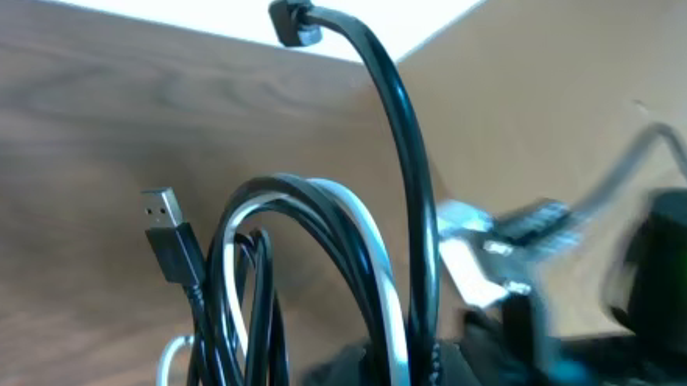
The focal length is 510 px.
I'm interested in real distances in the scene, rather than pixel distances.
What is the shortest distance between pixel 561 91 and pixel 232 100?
0.548 m

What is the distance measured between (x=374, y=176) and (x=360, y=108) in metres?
0.134

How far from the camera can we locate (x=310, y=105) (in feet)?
2.390

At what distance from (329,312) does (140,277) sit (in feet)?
0.699

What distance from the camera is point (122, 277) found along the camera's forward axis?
40.6 cm

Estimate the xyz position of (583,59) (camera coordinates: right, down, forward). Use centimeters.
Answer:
(39.9, -22.2, 80.0)

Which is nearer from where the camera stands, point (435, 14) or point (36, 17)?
point (36, 17)

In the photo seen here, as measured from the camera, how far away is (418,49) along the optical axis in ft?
3.132

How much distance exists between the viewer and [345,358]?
85 mm

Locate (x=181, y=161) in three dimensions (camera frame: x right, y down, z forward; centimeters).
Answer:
(-15.2, -3.0, 50.3)

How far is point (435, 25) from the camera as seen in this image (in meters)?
0.902

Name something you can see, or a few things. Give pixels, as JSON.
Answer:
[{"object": "USB plug", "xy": [172, 232]}]

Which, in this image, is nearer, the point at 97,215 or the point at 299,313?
the point at 97,215

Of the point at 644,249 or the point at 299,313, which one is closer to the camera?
the point at 644,249

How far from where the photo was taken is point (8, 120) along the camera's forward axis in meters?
0.397

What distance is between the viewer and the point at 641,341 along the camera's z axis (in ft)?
0.699

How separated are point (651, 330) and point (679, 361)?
2.1 centimetres

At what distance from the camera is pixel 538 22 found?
2.728 ft
